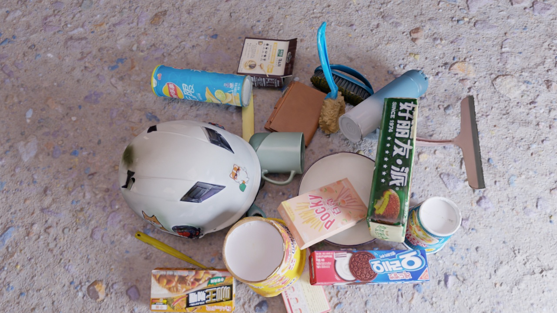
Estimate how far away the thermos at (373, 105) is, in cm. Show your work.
Opposite edges: (342, 134), (425, 74)
Real size parallel to the image plane ≈ 21.2 cm
Apparent size = √((425 - 342)² + (134 - 74)²) = 102 px
Focal length ≈ 400 px
Depth = focal length × real size / apparent size = 400 × 21.2 / 102 = 83.1 cm
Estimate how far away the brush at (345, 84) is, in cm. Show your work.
Opposite edges: (314, 69), (370, 95)
Real size parallel to the image plane ≈ 13.6 cm
Apparent size = √((370 - 314)² + (95 - 69)²) = 62 px
Depth = focal length × real size / apparent size = 400 × 13.6 / 62 = 87.7 cm
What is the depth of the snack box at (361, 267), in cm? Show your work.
Opposite edges: (309, 268), (428, 266)
Real size parallel to the image plane ≈ 21.3 cm
Apparent size = √((428 - 309)² + (268 - 266)²) = 119 px
Depth = focal length × real size / apparent size = 400 × 21.3 / 119 = 71.6 cm
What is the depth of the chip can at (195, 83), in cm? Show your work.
Opposite edges: (150, 79), (251, 92)
Real size parallel to the image plane ≈ 22.3 cm
Apparent size = √((251 - 150)² + (92 - 79)²) = 102 px
Depth = focal length × real size / apparent size = 400 × 22.3 / 102 = 87.5 cm
